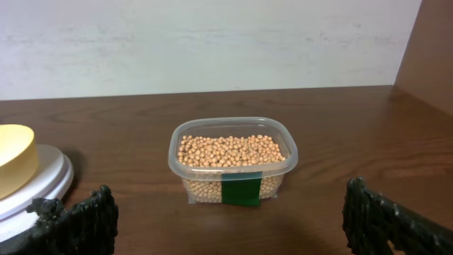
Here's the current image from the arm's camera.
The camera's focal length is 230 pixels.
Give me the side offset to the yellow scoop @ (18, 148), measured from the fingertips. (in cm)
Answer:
25.1 cm left
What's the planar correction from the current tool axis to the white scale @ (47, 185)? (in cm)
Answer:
22.0 cm left, then 11.3 cm down
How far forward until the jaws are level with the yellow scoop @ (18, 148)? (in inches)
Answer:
6.5 in
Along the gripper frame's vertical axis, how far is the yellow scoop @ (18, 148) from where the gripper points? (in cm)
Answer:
6.8 cm down
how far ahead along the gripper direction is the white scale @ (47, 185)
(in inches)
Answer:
6.0 in
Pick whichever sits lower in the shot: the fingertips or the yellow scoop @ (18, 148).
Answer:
the fingertips
